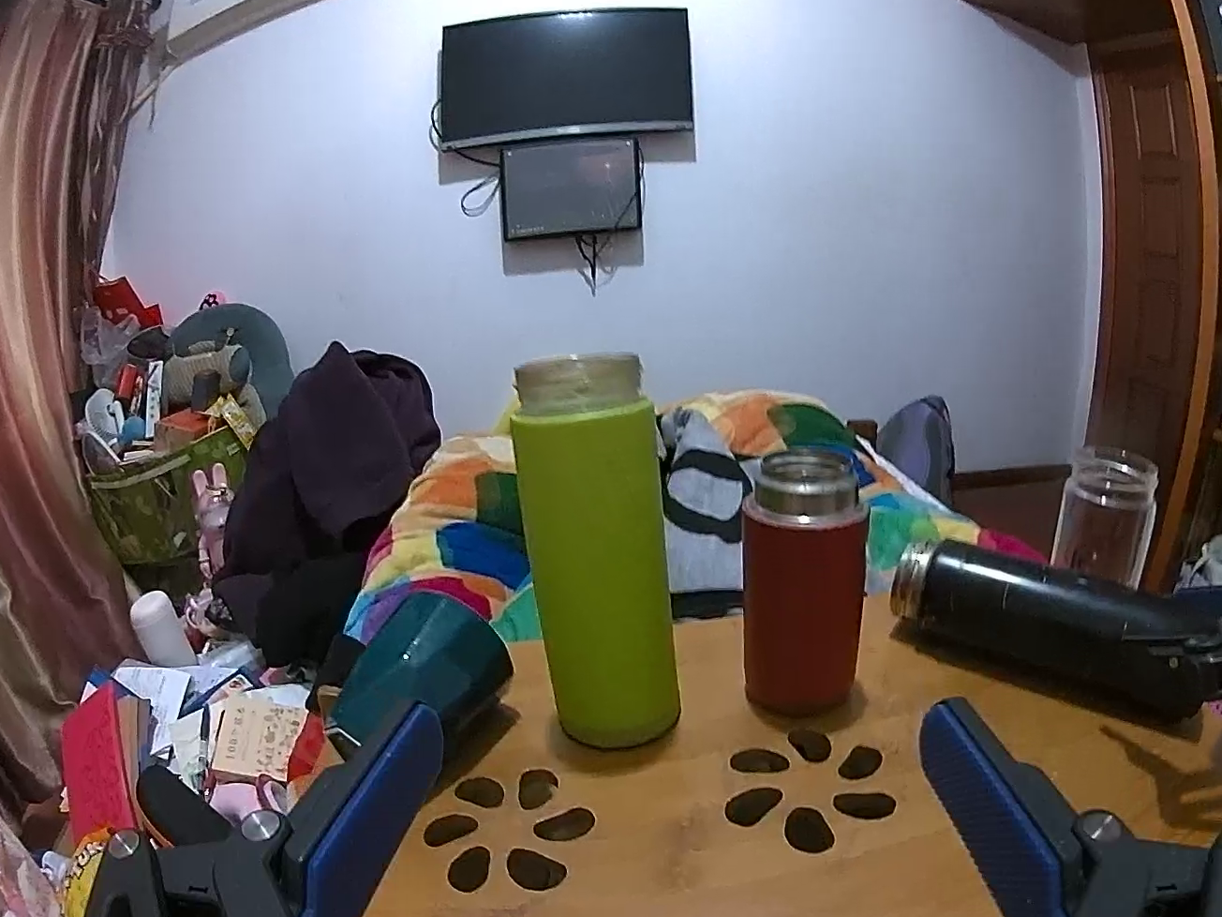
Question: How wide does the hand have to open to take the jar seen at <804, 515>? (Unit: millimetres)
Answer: I'd estimate 57 millimeters.

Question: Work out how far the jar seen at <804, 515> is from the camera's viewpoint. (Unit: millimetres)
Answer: It's 243 millimeters away.

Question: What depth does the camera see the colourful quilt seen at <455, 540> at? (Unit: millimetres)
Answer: Somewhere near 692 millimeters.

